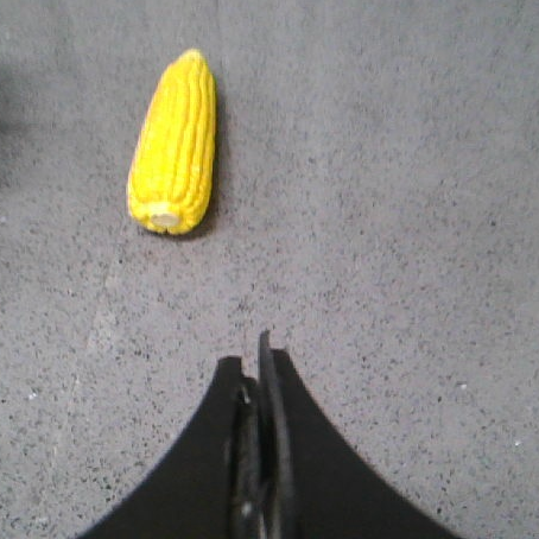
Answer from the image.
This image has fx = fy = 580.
(1) do i go right to grab the corn at (172,164)? Reply YES or NO.
Solution: NO
(2) how far do the fingers have to go forward to get to the corn at (172,164)
Roughly is fine.
Solution: 25 cm
